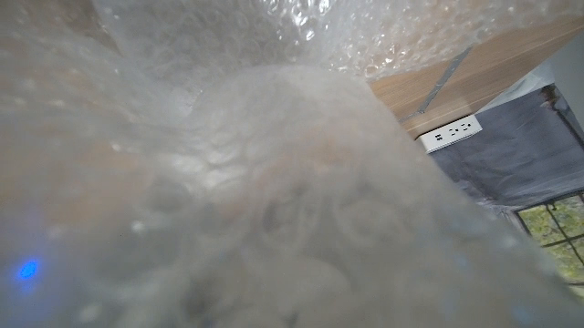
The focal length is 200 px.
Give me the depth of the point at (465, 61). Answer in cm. 25.8 cm.
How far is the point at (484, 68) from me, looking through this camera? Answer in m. 0.296 m.
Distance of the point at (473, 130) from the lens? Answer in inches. 20.3 in.
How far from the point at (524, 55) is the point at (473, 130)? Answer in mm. 256 mm.
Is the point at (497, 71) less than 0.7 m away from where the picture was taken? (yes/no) Yes.
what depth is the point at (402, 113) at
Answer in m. 0.354 m.
